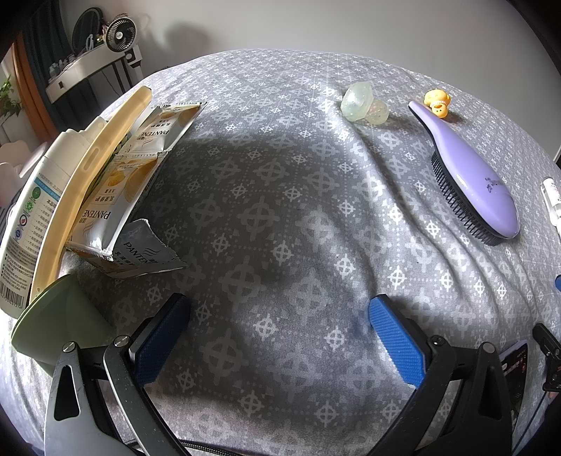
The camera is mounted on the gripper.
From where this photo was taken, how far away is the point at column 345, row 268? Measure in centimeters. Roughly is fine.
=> ~11 centimeters
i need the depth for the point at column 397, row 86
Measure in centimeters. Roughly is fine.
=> ~24 centimeters
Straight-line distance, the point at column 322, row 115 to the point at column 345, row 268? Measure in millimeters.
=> ~160 millimeters
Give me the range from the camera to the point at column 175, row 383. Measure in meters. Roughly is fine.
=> ~0.08 meters
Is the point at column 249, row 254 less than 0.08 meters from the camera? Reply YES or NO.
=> NO
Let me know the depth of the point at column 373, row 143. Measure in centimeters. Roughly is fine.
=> ~16 centimeters
